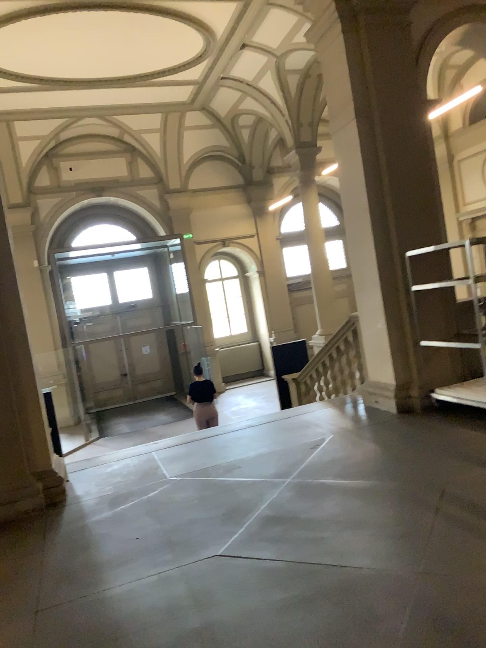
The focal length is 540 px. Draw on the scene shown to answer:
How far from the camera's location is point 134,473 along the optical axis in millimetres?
4973

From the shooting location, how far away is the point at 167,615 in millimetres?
2631

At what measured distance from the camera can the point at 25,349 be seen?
4.64 m

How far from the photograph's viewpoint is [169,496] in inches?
167

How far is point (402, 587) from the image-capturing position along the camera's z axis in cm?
255

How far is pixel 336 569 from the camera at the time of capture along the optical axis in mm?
2787

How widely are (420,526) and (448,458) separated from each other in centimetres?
110

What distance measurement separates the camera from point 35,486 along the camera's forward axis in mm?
4430

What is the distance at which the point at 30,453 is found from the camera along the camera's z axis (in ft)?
14.8

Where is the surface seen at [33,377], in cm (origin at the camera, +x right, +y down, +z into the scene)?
(-185, 48, 472)

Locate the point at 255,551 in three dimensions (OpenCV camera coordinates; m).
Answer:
(0.07, 1.33, 3.11)

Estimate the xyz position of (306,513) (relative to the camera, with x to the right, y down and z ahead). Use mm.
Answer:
(407, 1253, 3523)

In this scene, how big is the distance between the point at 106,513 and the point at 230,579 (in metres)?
1.57

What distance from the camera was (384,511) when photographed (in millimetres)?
3365
